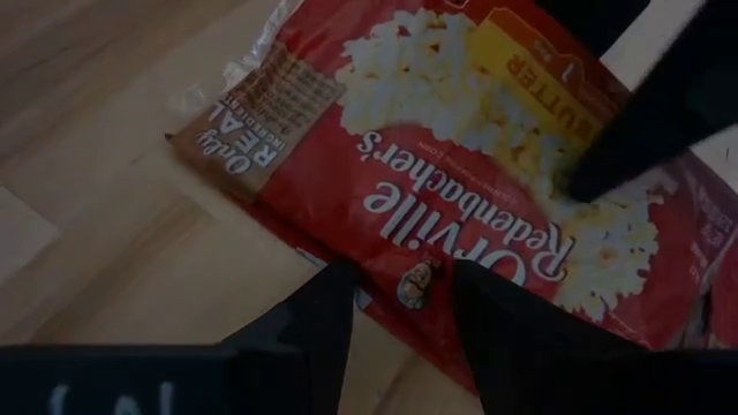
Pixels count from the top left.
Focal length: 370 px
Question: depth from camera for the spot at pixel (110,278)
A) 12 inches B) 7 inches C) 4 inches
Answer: C) 4 inches

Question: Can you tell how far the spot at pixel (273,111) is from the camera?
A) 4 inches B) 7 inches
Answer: A) 4 inches

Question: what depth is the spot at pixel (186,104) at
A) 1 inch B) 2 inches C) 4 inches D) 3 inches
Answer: C) 4 inches

